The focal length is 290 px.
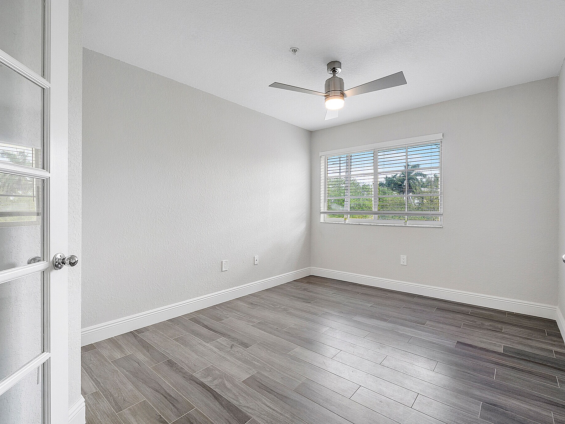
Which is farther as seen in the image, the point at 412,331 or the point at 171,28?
the point at 412,331

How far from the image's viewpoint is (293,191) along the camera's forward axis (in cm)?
447

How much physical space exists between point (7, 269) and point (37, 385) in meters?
0.47

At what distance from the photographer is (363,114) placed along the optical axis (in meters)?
3.88

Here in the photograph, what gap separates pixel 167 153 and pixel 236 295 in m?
1.82

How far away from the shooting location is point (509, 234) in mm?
2955

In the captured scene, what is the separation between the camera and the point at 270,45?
90.6 inches

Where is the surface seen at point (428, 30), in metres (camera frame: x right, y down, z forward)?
(1.07, -1.32, 2.06)

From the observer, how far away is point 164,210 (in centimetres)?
290

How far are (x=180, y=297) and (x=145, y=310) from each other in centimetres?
35

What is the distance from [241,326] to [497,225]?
2880 mm

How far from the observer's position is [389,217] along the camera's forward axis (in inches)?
153

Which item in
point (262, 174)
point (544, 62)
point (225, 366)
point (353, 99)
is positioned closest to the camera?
point (225, 366)

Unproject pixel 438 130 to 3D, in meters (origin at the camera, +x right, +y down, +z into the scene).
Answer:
(1.90, -0.99, 3.42)

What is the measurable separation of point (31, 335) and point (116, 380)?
1037 millimetres

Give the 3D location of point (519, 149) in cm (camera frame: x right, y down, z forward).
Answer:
(247, -65, 289)

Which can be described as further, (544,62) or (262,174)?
(262,174)

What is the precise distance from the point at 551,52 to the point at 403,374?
2.81m

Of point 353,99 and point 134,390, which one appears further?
point 353,99

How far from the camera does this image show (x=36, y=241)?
111 centimetres

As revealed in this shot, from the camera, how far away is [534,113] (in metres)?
2.80

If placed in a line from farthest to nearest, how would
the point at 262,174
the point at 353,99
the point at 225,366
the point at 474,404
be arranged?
the point at 262,174 > the point at 353,99 > the point at 225,366 > the point at 474,404

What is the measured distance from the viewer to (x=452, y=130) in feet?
10.9
